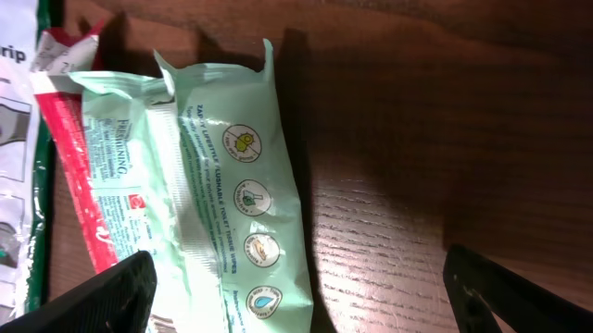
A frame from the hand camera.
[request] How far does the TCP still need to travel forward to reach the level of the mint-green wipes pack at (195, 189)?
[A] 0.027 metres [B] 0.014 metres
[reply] B
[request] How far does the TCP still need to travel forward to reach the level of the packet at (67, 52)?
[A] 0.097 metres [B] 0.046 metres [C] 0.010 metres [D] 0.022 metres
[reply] B
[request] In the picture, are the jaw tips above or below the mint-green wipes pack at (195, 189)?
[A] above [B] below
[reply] B
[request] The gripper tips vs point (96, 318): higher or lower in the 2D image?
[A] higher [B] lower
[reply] A
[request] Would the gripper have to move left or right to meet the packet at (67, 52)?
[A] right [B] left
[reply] B
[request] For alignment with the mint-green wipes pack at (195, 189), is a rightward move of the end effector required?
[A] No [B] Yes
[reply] A
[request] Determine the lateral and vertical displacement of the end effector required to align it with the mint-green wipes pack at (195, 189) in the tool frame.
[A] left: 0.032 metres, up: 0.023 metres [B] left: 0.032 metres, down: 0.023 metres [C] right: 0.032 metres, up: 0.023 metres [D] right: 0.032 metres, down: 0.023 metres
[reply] A
